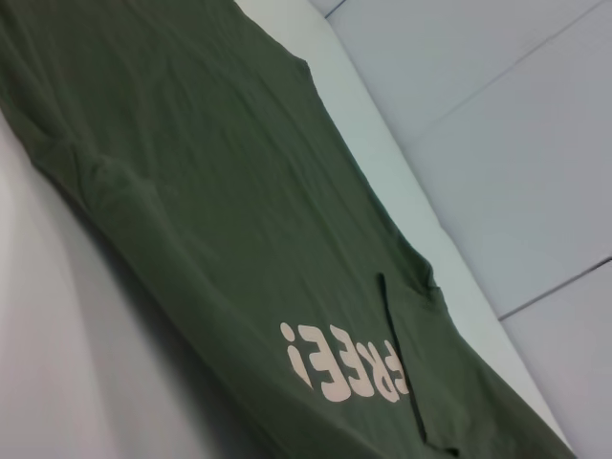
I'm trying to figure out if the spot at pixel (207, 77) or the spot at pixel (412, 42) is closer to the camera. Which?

The spot at pixel (207, 77).

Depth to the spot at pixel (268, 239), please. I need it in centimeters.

42.0 centimeters.

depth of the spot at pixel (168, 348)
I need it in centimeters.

27.4 centimeters.

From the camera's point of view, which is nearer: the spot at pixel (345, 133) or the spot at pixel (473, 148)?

The spot at pixel (345, 133).

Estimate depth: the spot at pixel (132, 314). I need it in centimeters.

26.8 centimeters.

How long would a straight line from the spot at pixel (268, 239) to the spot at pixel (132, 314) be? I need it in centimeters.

16.4 centimeters.

